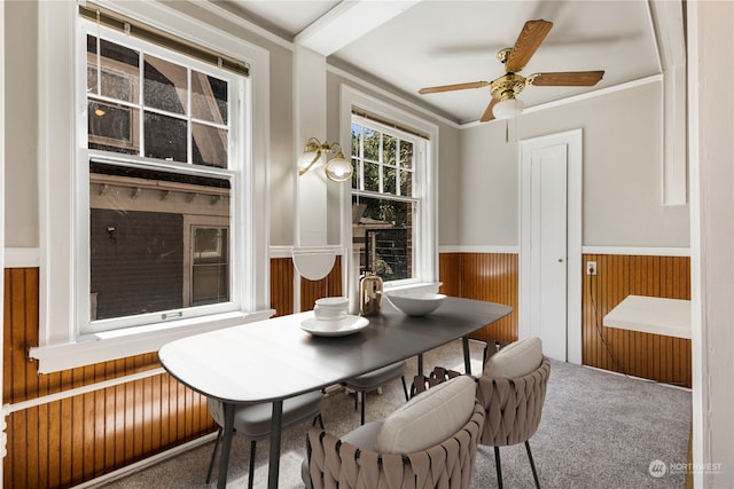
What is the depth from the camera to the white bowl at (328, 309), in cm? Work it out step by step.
Edges: (313, 308), (348, 308)
Real span across the line of sight ~ 15.3 cm
Span in the image = 348 - 313 = 35 px
Focal length ~ 360 px
Distance = focal length * real span / span in the image = 360 * 15.3 / 35 = 157.4 cm
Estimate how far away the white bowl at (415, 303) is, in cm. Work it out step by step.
Edges: (385, 296), (446, 297)
Real span across the line of sight ~ 31.0 cm
Span in the image = sqrt((446 - 385)**2 + (297 - 296)**2) = 61 px
Distance = focal length * real span / span in the image = 360 * 31.0 / 61 = 183.0 cm
